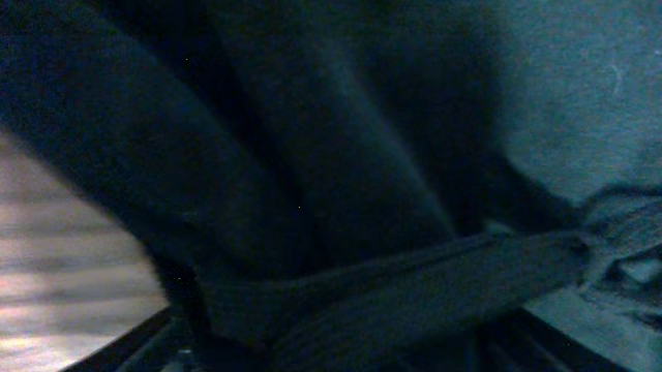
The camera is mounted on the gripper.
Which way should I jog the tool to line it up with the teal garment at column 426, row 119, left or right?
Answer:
Right
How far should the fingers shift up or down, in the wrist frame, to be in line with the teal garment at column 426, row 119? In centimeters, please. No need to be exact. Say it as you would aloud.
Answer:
Five centimetres up
